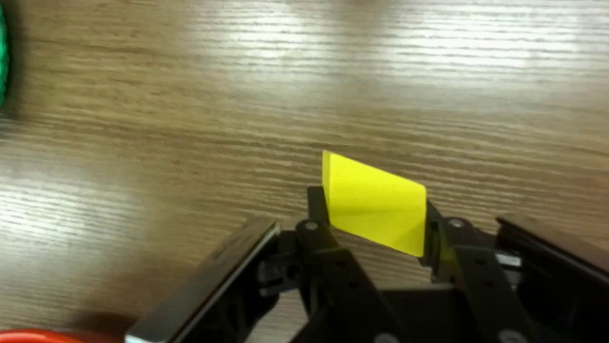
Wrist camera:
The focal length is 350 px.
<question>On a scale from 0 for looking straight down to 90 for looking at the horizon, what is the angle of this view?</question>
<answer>9°</answer>
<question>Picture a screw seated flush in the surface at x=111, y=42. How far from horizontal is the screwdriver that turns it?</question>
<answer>90°</answer>
